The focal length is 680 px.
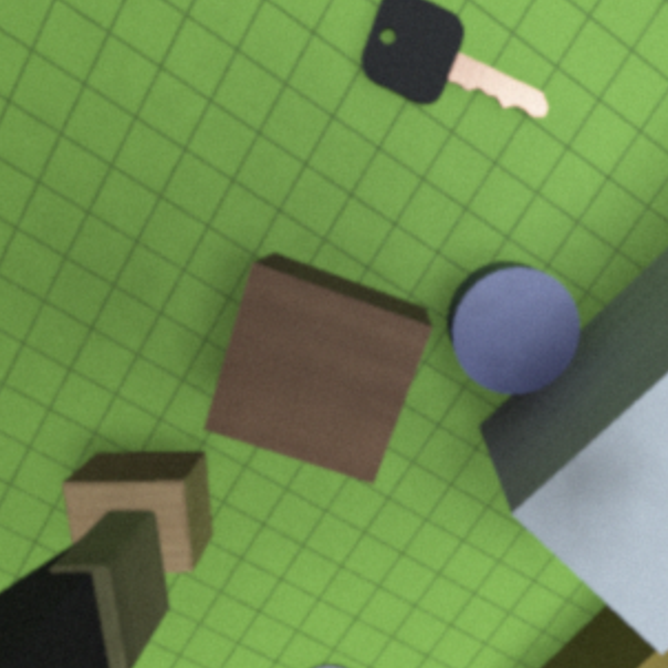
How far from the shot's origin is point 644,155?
0.637ft

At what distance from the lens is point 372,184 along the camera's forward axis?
0.666 ft

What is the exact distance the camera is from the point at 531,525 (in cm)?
15.1

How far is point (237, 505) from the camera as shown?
0.23 m

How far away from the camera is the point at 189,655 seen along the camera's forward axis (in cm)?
23.8

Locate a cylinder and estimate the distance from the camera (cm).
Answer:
[512,328], 18.6 cm

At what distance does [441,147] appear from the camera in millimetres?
199

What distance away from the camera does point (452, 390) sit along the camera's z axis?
8.35 inches

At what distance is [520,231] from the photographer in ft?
0.66

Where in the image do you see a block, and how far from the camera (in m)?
(317,368), 0.180 m

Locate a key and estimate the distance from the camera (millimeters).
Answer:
[432, 56], 192 millimeters
